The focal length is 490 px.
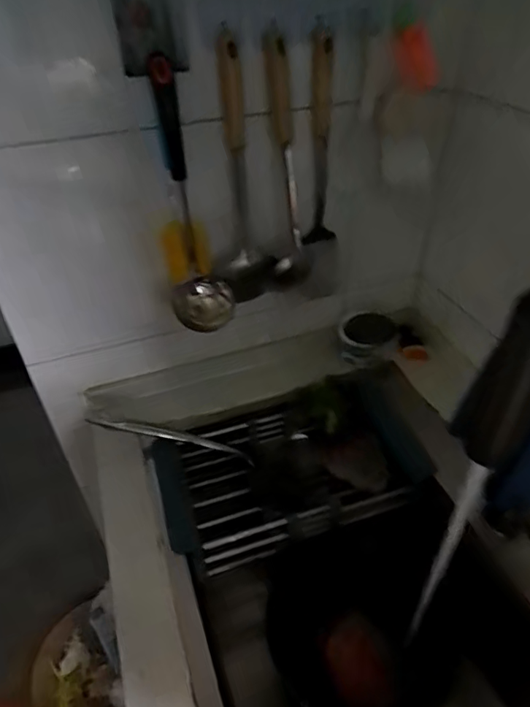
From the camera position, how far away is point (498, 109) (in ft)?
2.361

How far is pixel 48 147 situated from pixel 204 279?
243 millimetres

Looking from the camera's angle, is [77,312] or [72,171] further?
[77,312]

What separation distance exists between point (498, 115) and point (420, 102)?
135mm

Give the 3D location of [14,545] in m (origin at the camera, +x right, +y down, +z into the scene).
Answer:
(-0.796, 0.611, 1.570)

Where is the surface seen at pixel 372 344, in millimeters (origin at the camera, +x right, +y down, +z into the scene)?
(185, -16, 851)

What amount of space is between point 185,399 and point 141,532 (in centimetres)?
23.3

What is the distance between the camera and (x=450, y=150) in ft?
2.457

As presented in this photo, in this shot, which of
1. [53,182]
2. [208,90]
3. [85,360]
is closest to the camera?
[208,90]

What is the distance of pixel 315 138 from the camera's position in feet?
2.176

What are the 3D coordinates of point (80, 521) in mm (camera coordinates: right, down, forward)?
(-603, 550, 1618)

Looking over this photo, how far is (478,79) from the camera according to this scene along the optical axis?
686 mm

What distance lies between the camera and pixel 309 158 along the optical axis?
67.5cm

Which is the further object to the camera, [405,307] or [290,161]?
[405,307]

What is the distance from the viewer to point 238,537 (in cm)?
65.1

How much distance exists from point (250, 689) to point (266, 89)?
0.886 m

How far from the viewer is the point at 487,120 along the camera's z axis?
728 millimetres

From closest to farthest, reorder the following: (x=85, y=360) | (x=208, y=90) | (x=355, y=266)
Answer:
(x=208, y=90) → (x=85, y=360) → (x=355, y=266)

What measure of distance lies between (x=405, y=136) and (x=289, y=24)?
0.694 feet

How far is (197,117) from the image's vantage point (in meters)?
0.620

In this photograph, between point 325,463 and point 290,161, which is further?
point 325,463

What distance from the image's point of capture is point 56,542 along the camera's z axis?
1.611 m

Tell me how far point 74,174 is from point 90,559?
1402 millimetres
